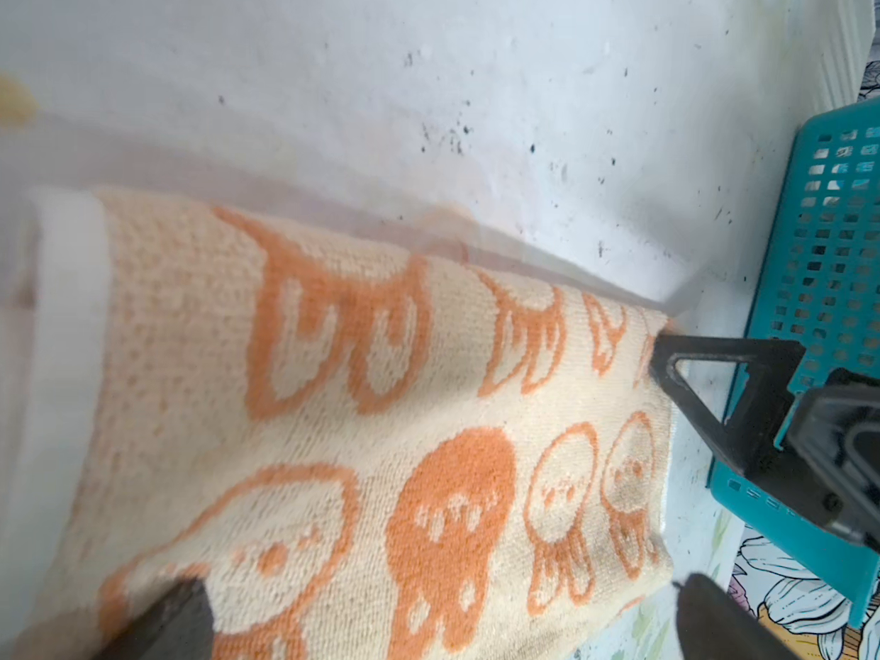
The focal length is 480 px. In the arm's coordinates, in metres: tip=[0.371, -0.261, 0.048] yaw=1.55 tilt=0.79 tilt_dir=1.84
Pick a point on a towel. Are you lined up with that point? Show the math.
Towel: at (361, 431)
Going straight down, the gripper lands at: (365, 545)
Error right in the image ~ -0.002 m
Error up in the image ~ 0.029 m
Image right, in the arm's axes = (cos(yaw), sin(yaw)) = (cos(1.55), sin(1.55)) = (0.021, 1.000)
Image up, in the arm's axes = (-sin(yaw), cos(yaw)) = (-1.000, 0.021)
Move = error right * image right + error up * image up = -0.002 * (0.021, 1.000) + 0.029 * (-1.000, 0.021) = (-0.029, -0.001) m
Goal = tip + move = (0.371, -0.261) + (-0.029, -0.001) = (0.342, -0.262) m
Distance to move = sqrt((-0.029)**2 + (-0.001)**2) = 0.029 m
Lined up (within 0.02 m)? 0.029 >= 0.02, so no
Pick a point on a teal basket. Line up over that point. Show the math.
Teal basket: at (839, 289)
Going straight down, the gripper lands at: (365, 545)
Error right in the image ~ 0.357 m
Error up in the image ~ 0.018 m
Image right, in the arm's axes = (cos(yaw), sin(yaw)) = (cos(1.55), sin(1.55)) = (0.021, 1.000)
Image up, in the arm's axes = (-sin(yaw), cos(yaw)) = (-1.000, 0.021)
Move = error right * image right + error up * image up = 0.357 * (0.021, 1.000) + 0.018 * (-1.000, 0.021) = (-0.011, 0.357) m
Goal = tip + move = (0.371, -0.261) + (-0.011, 0.357) = (0.360, 0.096) m
Distance to move = sqrt((-0.011)**2 + 0.357**2) = 0.357 m
Lined up to begin with (within 0.02 m)? 0.357 >= 0.02, so no
